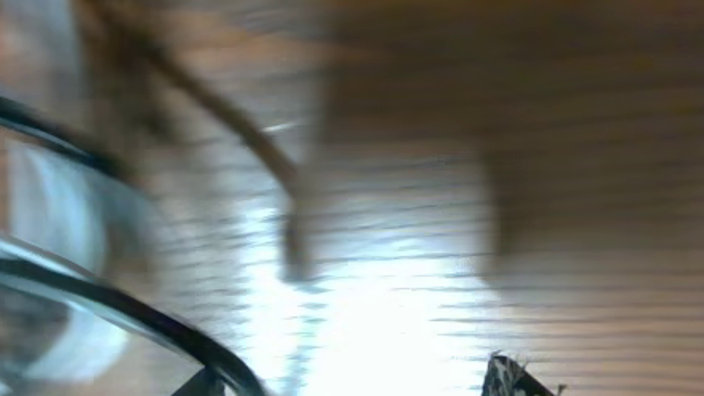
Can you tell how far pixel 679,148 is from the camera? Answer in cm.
10
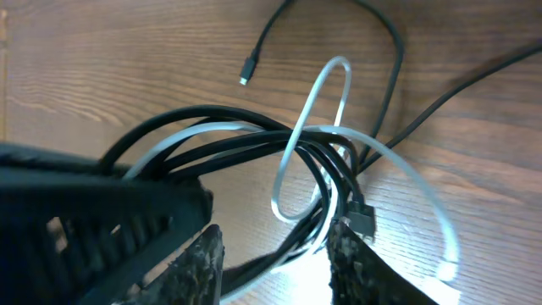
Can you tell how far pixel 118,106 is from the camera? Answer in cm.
41
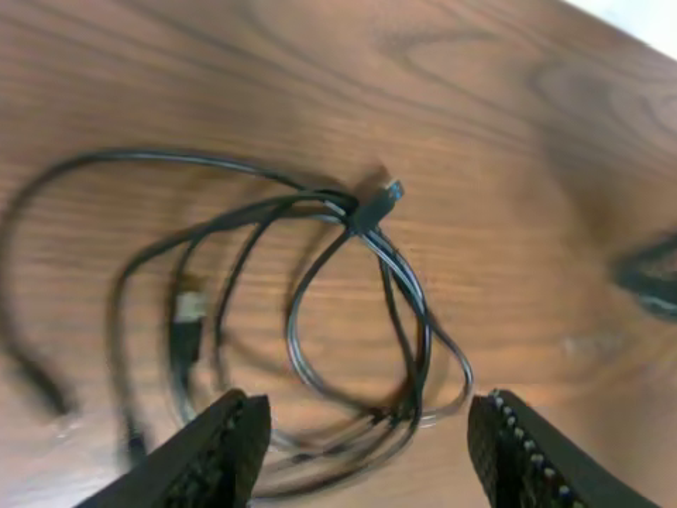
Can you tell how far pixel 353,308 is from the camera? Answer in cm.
27
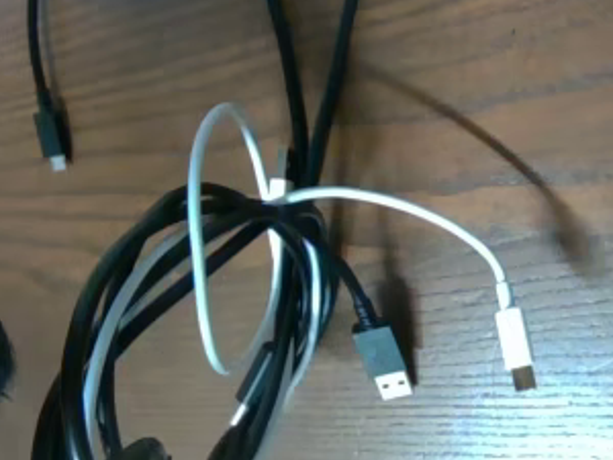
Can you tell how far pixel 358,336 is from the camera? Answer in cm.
24
